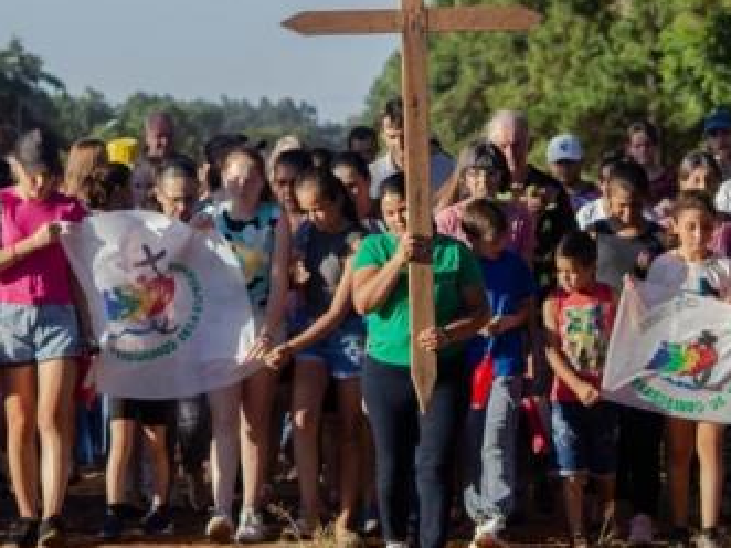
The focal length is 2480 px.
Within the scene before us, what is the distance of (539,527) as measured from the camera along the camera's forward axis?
40.6ft

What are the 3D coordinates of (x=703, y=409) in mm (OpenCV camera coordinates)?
(1589, 639, 11657)

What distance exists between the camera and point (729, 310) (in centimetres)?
1169

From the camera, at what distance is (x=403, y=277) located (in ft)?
34.9

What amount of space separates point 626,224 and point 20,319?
2.94 meters

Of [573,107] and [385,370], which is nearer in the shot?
[385,370]

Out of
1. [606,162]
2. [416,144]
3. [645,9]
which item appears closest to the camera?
[416,144]

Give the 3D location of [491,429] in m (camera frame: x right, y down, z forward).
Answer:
(0.57, 0.70, 11.25)

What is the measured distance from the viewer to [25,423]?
1149 centimetres

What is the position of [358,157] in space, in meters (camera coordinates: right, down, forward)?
(-0.04, -0.61, 13.13)

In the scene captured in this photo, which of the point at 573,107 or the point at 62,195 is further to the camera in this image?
the point at 573,107

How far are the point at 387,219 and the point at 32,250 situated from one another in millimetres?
1632

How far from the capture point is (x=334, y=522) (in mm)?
11888

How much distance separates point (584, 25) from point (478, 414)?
48280 millimetres

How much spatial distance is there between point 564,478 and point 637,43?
4181cm

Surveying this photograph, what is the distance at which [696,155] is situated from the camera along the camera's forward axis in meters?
13.1

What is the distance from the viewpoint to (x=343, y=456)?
11775mm

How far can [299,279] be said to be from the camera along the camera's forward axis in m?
11.8

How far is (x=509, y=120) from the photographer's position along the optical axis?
12.0 meters

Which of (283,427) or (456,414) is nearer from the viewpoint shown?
(456,414)

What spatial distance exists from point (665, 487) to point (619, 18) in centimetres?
4504

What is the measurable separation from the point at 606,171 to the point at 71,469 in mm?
3033

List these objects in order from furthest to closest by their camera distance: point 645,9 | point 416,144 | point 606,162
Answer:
point 645,9 → point 606,162 → point 416,144
